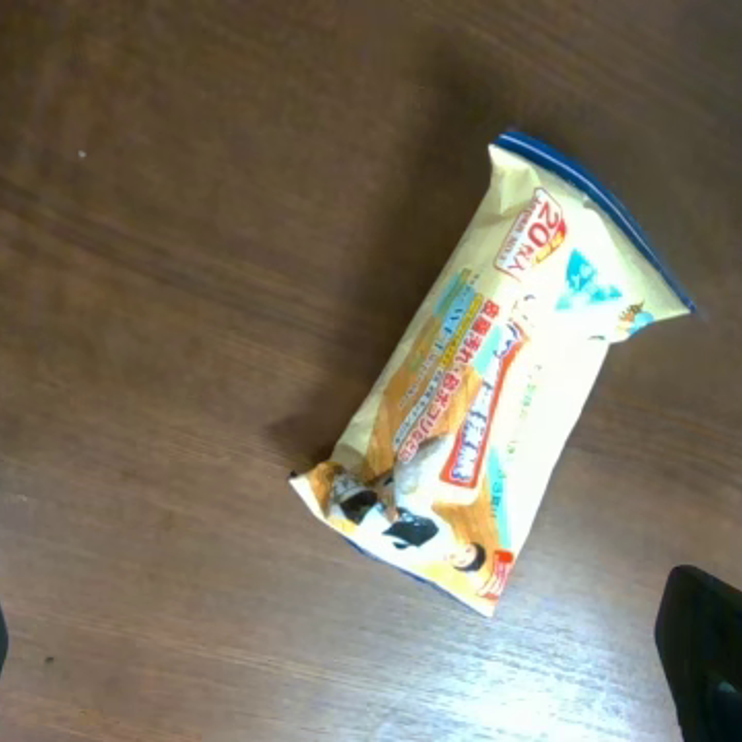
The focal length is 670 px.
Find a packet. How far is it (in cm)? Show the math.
Pixel: (431, 477)
Opposite edges: (391, 562), (611, 195)
Size in pixels = √((611 − 391)² + (562 − 195)²) = 428 px
Actual size ≈ 19.7 cm
Distance = focal length × actual size / size in pixels = 670 × 19.7 / 428 = 30.8 cm
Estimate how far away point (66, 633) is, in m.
0.337
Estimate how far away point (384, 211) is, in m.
0.331
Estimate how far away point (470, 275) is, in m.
0.299
